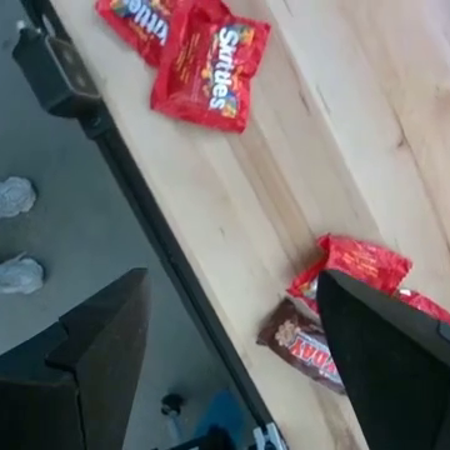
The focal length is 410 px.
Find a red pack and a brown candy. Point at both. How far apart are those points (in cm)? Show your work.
Red pack: pixel (215, 43), depth ≈ 28.0 cm
Brown candy: pixel (293, 336), depth ≈ 30.1 cm
Difference across the image ≈ 21.7 cm
Depth difference = 30.1 - 28.0 = 2.1 cm
Straight-line distance = √(difference across the image² + depth difference²) = √(21.7² + 2.1²) = 21.8 cm
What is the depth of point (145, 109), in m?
0.31
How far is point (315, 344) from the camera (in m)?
0.30
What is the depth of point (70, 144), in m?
1.18
